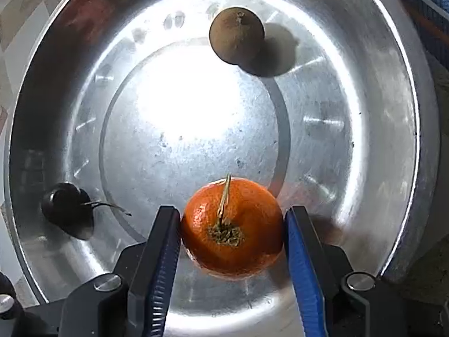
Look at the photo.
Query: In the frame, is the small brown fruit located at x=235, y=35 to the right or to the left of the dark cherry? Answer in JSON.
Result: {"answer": "right"}
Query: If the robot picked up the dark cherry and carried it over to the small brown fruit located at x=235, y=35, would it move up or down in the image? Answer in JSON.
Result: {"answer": "up"}
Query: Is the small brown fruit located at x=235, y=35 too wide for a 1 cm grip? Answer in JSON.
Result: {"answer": true}
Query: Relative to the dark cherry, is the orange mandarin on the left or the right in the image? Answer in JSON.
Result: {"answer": "right"}
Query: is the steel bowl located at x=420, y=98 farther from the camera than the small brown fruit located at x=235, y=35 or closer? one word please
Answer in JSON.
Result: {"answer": "closer"}
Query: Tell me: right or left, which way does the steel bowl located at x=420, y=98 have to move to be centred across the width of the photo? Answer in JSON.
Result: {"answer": "left"}
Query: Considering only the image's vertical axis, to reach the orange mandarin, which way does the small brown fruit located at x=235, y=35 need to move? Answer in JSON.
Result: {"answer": "down"}
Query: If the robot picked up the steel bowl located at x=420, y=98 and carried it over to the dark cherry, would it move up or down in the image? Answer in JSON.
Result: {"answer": "down"}
